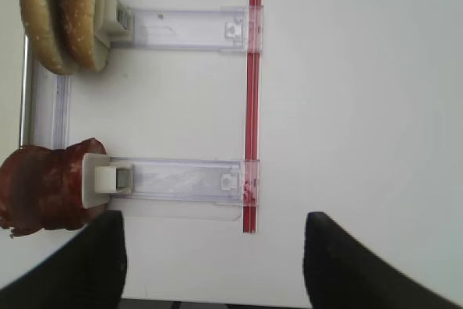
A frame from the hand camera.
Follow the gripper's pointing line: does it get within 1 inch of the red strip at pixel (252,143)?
No.
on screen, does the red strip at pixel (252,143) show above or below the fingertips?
Above.
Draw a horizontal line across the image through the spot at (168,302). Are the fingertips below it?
No.
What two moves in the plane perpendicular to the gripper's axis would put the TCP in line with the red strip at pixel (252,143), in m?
Right 0.033 metres / down 0.050 metres.
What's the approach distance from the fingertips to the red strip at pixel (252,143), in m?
0.196 metres.
